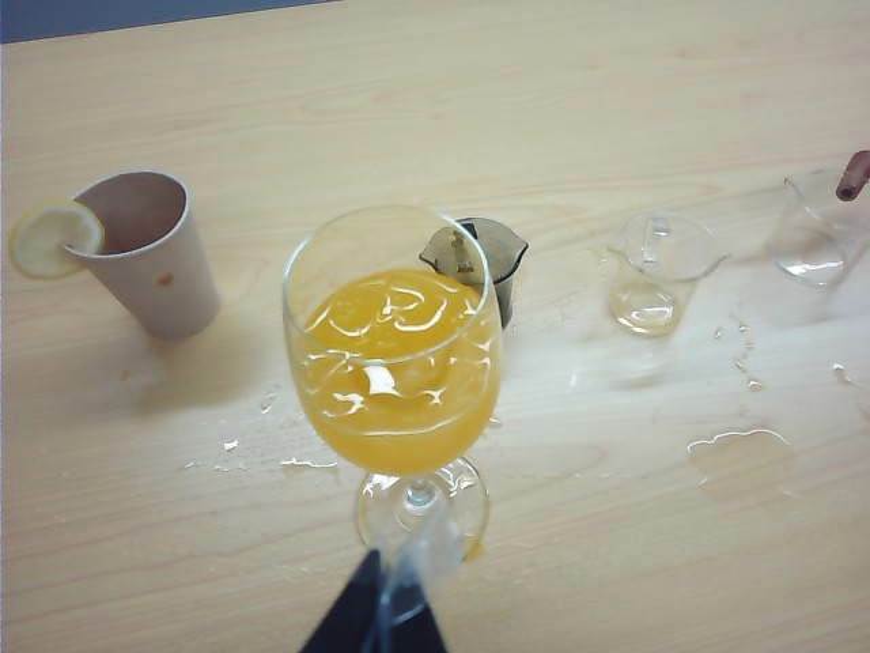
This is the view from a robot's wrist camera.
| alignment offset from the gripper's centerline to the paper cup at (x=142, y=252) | left 16.4 cm / down 5.2 cm |
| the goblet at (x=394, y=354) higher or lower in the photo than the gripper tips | higher |
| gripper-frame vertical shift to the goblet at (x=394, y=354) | down 3.3 cm |
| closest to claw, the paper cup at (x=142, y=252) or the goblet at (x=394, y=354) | goblet |
